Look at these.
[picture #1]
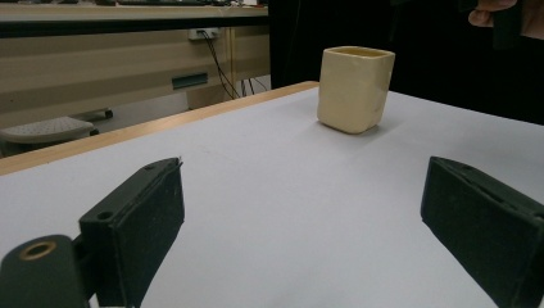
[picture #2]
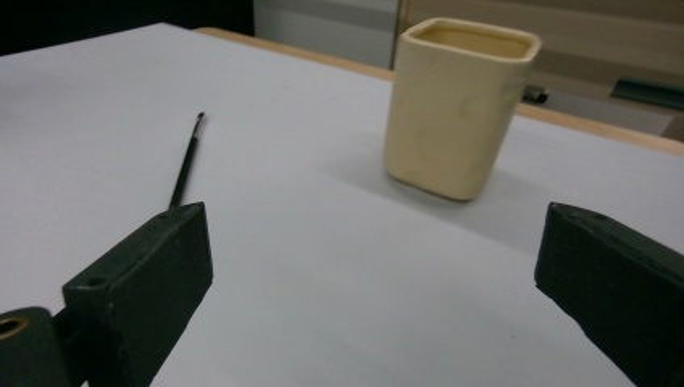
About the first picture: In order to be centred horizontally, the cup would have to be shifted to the left.
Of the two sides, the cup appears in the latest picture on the right.
